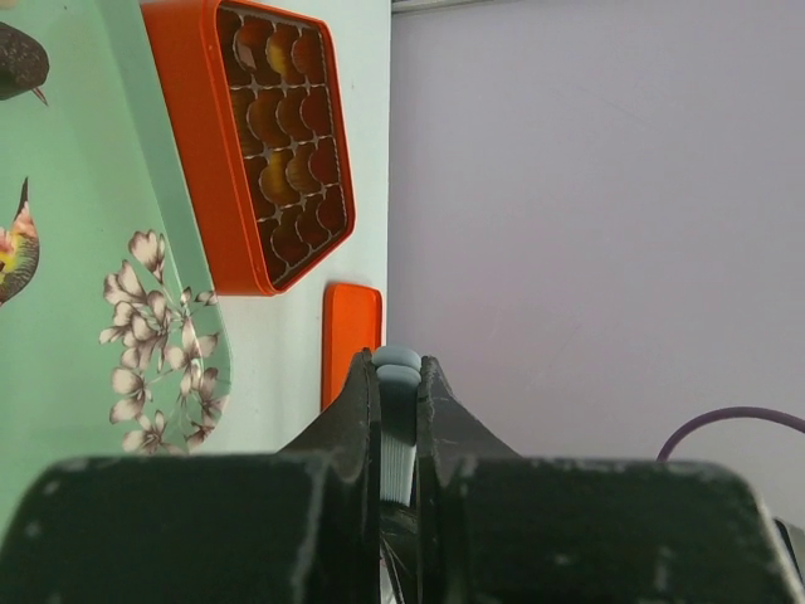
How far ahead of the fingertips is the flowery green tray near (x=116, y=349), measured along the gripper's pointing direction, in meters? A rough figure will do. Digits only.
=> 0.07
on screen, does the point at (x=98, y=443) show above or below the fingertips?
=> below
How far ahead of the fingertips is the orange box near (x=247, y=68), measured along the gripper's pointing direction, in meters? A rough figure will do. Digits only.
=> 0.24
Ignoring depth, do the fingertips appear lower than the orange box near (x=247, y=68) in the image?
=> yes
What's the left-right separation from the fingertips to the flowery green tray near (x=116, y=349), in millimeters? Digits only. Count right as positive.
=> -159
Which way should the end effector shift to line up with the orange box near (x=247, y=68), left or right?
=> left
